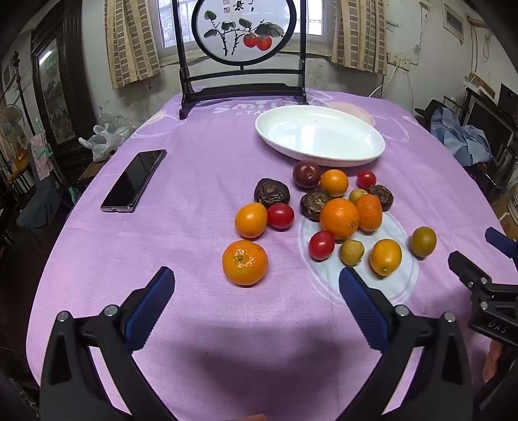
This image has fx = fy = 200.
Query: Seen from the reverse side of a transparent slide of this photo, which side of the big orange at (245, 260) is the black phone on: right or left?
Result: right
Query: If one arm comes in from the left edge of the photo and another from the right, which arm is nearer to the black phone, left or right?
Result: left
